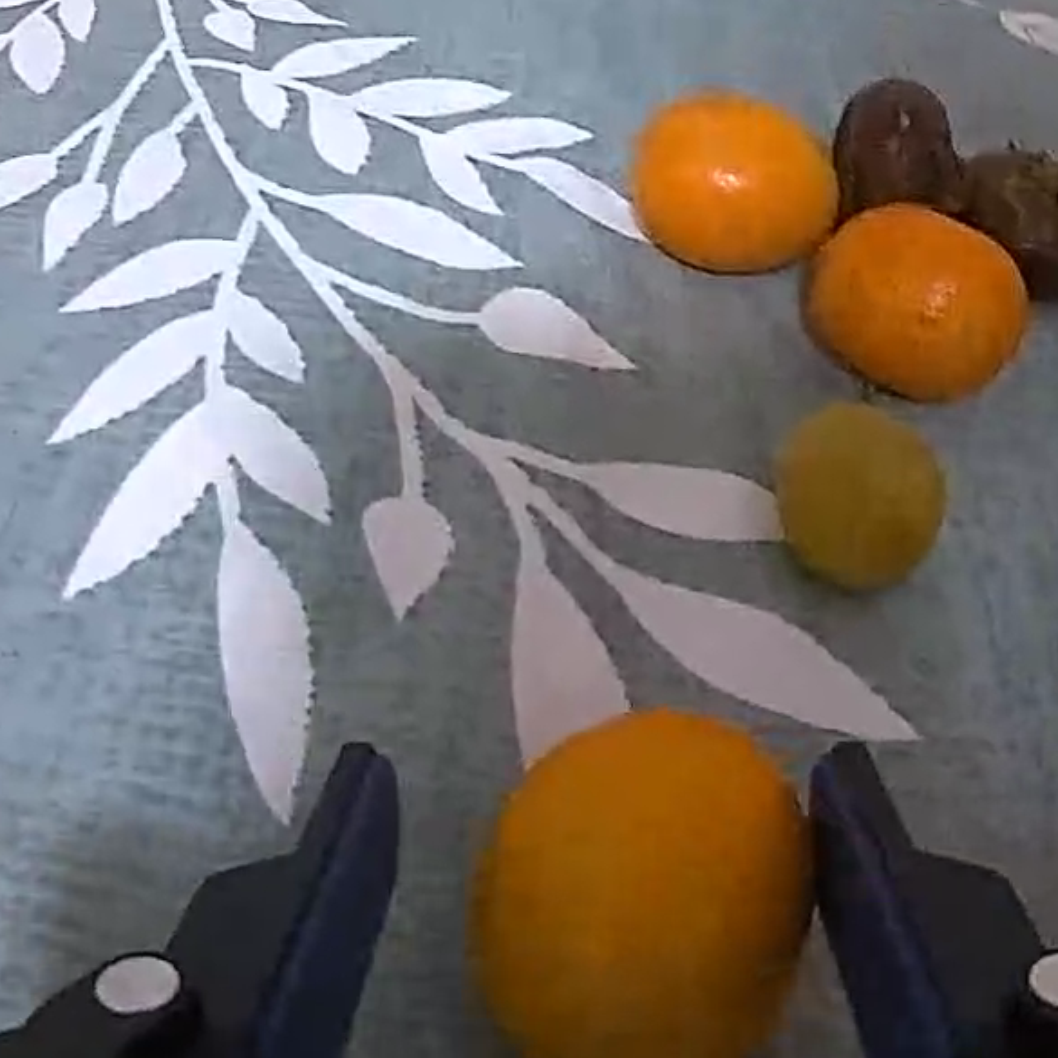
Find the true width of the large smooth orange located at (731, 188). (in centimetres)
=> Around 4.1 centimetres across.
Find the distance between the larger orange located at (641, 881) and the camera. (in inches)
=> I'd estimate 4.0 inches.
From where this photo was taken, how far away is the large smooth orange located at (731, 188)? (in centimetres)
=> Somewhere near 20.7 centimetres.
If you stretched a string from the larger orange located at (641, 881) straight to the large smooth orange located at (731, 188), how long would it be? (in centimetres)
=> I'd say 14.4 centimetres.
